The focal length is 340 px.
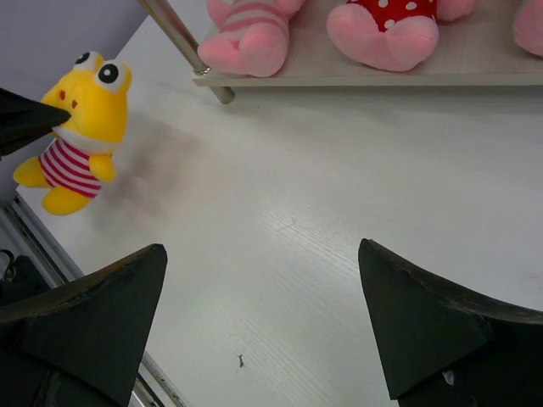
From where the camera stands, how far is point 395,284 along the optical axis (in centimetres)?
10.5

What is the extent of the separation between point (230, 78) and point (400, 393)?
15.26 inches

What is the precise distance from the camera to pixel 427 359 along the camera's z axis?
8.4 centimetres

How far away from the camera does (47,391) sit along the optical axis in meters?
0.073

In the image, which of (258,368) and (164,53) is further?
(164,53)

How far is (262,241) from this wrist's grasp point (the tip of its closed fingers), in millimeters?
240

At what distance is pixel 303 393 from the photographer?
31.4 centimetres

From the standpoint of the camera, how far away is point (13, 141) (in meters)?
0.356

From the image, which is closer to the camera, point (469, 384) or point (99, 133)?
point (469, 384)

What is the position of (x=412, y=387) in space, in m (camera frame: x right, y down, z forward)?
(0.039, 0.051, 0.093)

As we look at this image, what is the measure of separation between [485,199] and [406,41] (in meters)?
0.163

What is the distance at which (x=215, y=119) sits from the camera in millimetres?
490

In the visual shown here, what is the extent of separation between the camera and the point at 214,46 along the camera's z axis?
0.348 metres

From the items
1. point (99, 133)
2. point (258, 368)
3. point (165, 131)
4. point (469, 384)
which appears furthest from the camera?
point (165, 131)

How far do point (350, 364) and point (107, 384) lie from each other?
260mm

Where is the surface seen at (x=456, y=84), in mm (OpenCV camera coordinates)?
(170, -113, 309)

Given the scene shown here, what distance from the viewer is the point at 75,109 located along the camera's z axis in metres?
0.374

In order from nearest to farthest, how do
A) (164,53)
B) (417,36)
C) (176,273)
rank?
(417,36), (176,273), (164,53)

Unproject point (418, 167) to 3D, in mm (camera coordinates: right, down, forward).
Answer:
(151, -40, 347)

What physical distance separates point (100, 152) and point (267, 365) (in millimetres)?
308

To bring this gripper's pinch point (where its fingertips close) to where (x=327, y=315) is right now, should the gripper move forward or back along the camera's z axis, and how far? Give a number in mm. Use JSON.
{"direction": "forward", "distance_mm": 182}

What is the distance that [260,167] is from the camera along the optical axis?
0.427 metres

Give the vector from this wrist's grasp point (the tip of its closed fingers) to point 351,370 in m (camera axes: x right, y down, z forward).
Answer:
(0.077, 0.132, 0.155)

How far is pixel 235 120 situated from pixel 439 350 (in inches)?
17.08

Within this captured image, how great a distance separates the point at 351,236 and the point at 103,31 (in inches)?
25.15

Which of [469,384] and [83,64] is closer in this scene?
[469,384]

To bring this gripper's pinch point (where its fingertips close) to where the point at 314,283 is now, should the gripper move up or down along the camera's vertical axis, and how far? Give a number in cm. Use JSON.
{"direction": "down", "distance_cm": 6.1}
